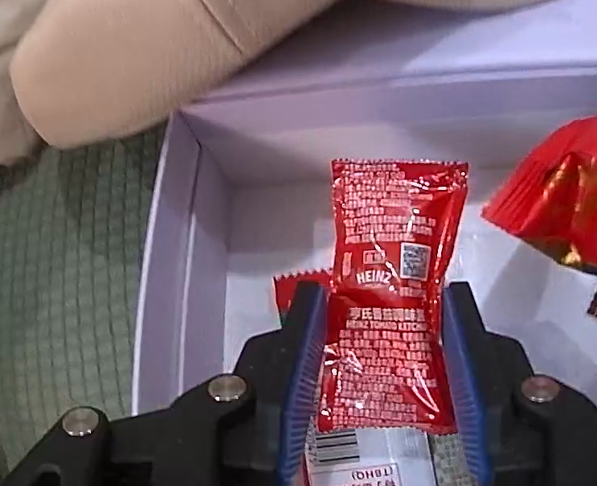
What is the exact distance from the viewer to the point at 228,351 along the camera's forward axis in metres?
0.174

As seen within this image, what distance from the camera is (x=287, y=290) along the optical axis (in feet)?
0.568

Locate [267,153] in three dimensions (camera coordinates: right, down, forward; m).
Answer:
(-0.011, -0.031, 0.173)

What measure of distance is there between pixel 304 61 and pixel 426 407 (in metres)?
0.104

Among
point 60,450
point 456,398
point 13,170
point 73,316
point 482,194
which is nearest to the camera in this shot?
point 60,450

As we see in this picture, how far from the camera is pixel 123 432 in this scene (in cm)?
7.8

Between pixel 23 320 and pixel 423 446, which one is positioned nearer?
pixel 423 446

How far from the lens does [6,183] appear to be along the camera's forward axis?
23.1 cm

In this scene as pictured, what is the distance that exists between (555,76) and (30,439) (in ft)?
0.805

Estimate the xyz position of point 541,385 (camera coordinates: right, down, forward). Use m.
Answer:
(0.040, 0.026, 0.076)

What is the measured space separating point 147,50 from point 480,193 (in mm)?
128

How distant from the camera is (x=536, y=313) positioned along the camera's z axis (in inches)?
6.18

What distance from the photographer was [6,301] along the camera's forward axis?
0.206 meters

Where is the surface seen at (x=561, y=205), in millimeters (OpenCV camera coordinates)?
(58, -7, 99)

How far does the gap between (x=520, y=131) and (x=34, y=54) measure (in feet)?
0.539

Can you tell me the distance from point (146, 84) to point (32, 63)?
48 millimetres

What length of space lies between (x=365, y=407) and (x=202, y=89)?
92mm

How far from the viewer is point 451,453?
5.48 inches

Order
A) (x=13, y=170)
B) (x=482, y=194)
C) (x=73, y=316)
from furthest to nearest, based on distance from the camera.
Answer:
(x=13, y=170) > (x=73, y=316) > (x=482, y=194)

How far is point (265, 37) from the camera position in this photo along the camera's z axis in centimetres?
11.3

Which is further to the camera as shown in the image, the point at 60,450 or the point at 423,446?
the point at 423,446

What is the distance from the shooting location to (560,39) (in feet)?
0.427

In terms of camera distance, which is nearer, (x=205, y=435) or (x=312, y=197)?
(x=205, y=435)
